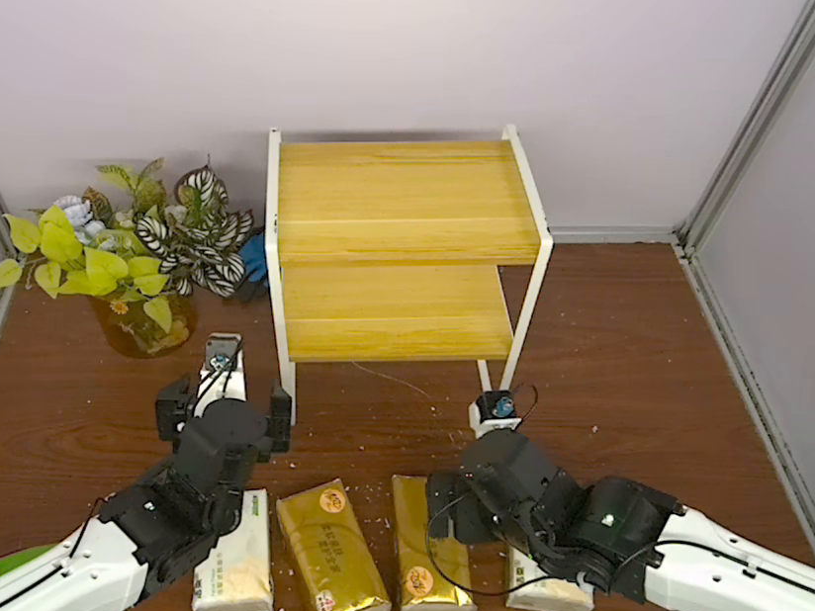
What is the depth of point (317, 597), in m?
0.782
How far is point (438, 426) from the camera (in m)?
1.003
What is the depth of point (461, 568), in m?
0.811
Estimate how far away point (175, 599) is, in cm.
86.1
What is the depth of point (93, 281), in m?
0.899
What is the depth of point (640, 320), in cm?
113.6
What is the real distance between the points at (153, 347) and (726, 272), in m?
0.939
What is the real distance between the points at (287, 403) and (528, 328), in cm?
30.3
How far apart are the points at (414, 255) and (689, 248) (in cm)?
75.8
